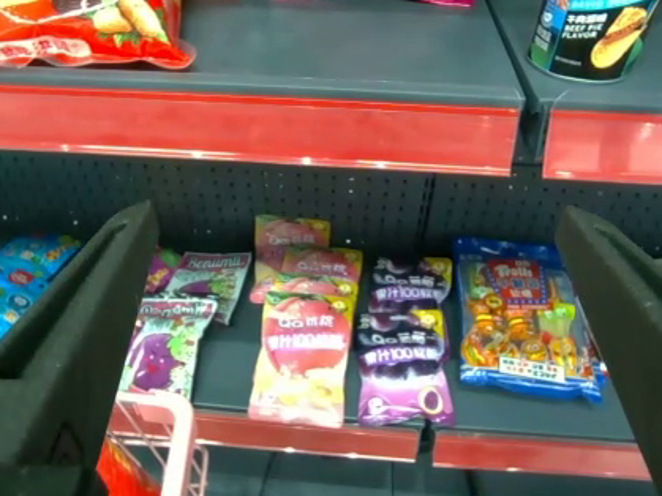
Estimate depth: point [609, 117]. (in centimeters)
Point [609, 117] sits about 29.7 centimeters away.

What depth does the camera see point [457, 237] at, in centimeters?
Approximately 75.8 centimeters.

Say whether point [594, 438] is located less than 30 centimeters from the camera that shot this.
no

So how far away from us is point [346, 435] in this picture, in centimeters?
I'd say 59.1 centimeters.

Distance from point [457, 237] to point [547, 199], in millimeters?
Around 133 millimeters, point to point.

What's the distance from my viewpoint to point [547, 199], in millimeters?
About 714 millimeters from the camera.

